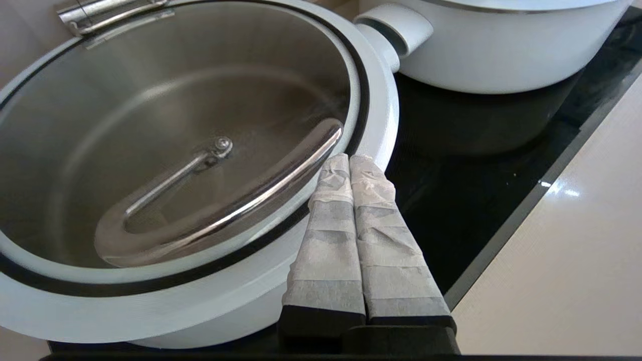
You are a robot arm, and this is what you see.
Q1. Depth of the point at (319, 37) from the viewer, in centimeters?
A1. approximately 31.2cm

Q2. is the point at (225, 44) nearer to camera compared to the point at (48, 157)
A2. no

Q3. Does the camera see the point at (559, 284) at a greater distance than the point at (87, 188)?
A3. no

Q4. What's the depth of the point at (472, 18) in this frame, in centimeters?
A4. approximately 32.4cm

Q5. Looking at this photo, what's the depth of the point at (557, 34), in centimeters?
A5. approximately 33.8cm

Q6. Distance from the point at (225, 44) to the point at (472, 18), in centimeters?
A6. approximately 26.6cm

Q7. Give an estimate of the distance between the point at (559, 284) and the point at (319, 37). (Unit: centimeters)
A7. approximately 31.1cm

